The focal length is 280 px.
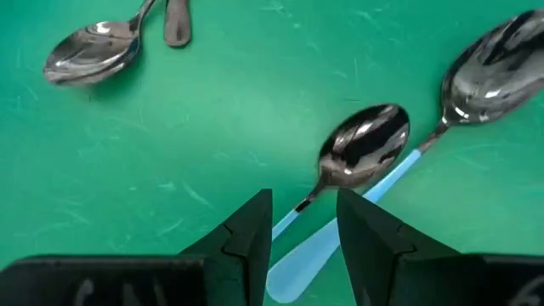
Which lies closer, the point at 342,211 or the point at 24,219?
the point at 342,211

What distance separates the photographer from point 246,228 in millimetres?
73

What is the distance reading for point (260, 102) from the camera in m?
0.17

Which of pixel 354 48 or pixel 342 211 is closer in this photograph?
pixel 342 211

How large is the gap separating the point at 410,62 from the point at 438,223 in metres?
0.09

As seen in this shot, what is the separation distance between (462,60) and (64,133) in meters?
0.24

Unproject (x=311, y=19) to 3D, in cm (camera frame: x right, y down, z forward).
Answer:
(2.2, -8.3, 16.9)

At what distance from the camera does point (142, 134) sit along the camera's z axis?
0.557 ft

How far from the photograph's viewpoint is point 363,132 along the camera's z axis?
0.487ft

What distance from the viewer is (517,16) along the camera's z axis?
146 millimetres

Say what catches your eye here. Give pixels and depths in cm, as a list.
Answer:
- teal-handled spoon (364, 146): 14.9 cm

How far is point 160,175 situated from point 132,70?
70mm

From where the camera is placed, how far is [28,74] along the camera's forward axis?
7.08 inches

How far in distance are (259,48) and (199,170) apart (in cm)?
8.3

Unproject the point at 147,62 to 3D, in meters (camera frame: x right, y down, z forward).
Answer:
(-0.082, -0.059, 0.175)

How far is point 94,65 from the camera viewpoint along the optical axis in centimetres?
15.7

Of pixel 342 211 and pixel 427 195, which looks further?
pixel 427 195

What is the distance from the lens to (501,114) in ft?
0.49
